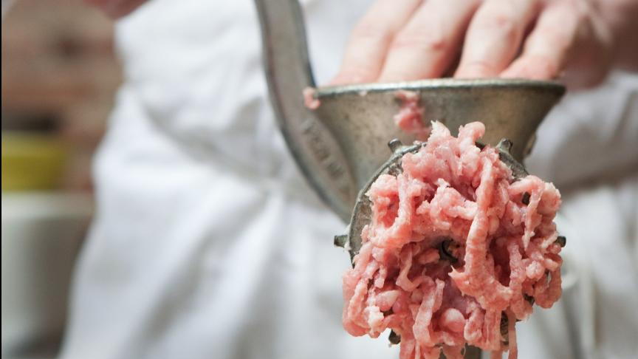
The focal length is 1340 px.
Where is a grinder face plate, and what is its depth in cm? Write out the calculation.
Location: (396, 169)
Endpoints: (335, 237), (508, 139)
Size in pixels = sqrt((508 - 335)**2 + (237 - 139)**2) = 199 px
Actual size ~ 7.0 cm
Depth = focal length * actual size / size in pixels = 1340 * 7.0 / 199 = 47.1 cm
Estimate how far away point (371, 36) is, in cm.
54.8
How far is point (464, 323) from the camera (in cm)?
46.3
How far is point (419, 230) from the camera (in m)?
0.462
